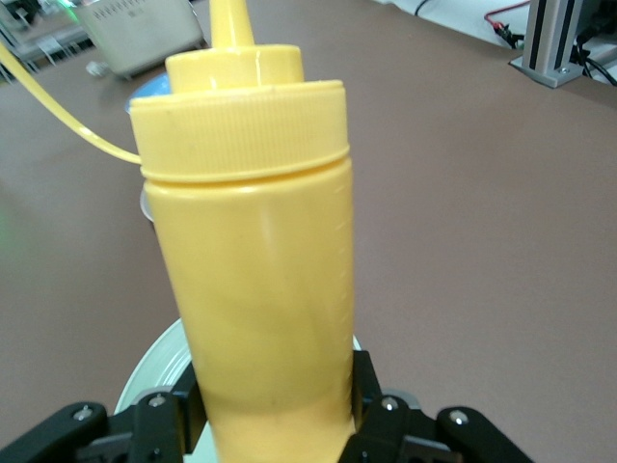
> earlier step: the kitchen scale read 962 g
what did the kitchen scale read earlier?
it read 962 g.
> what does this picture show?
a yellow squeeze bottle is standing up close to the camera between black gripper fingers, over a brownish-grey table.
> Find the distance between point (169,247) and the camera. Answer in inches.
3.5 inches
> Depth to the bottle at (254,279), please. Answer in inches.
3.4 inches
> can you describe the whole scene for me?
a brownish-grey tabletop fills most of the view, with a yellow squeeze bottle up front between two black gripper fingers and a pale round dish partly hidden behind it. toward the back there's a whitish boxy appliance on the left, and a metal post with some cables on the right.
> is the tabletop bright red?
no, it's a brownish grey.
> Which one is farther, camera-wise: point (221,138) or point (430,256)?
point (430,256)
